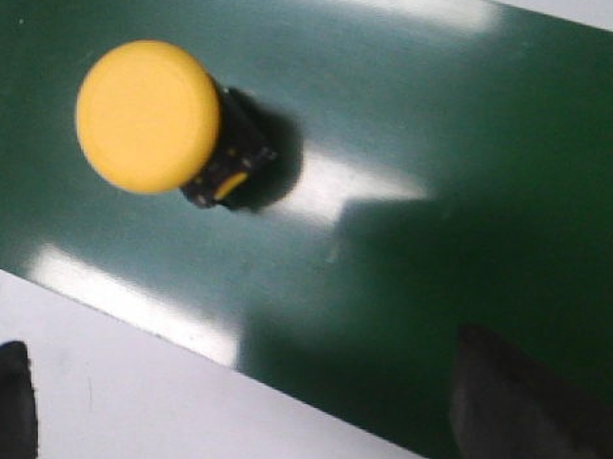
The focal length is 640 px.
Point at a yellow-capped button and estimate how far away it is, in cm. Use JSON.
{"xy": [149, 105], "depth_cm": 16.2}
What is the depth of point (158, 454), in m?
0.31
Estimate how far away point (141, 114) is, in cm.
16.3
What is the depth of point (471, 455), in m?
0.11
